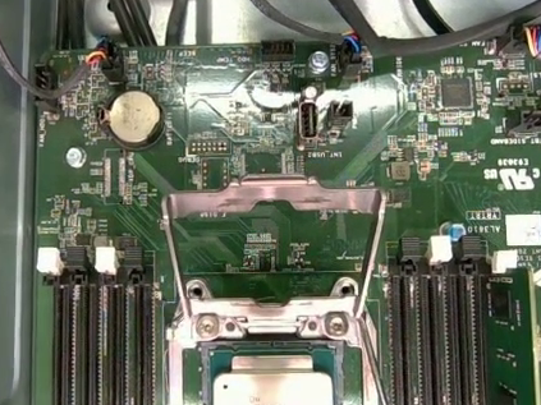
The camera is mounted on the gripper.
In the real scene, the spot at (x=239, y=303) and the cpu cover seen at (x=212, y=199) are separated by 5.6 cm, point to point.
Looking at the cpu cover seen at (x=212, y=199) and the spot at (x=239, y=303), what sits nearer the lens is the cpu cover seen at (x=212, y=199).
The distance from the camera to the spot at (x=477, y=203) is 19.3 cm.
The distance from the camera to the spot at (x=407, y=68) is 20.0 cm.
